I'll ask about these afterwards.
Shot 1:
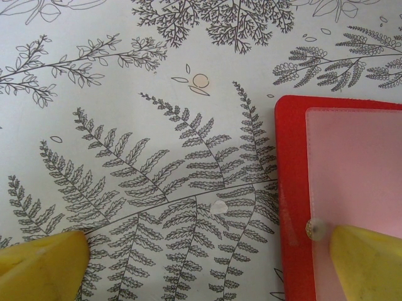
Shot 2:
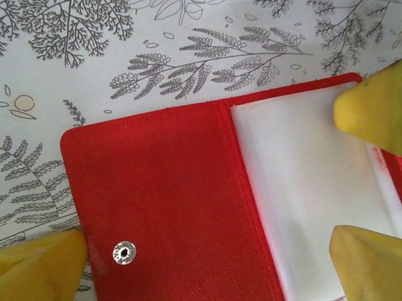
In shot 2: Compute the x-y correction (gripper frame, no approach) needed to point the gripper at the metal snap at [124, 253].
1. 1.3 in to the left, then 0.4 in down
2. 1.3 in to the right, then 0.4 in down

1

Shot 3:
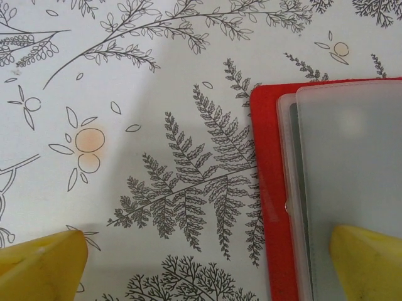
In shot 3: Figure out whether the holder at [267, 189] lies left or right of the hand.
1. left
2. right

2

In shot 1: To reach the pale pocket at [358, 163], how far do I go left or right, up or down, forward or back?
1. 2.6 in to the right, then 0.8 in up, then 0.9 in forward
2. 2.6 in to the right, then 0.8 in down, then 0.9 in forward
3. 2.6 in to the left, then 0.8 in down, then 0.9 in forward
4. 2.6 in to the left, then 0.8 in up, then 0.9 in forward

1

